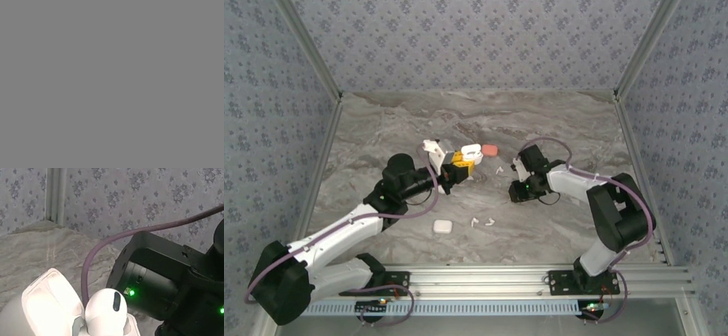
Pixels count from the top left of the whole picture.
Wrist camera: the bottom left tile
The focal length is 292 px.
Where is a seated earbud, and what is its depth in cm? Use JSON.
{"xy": [105, 311], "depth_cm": 8.1}
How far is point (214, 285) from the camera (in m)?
0.22
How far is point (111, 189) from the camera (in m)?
0.81
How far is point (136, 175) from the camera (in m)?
0.75
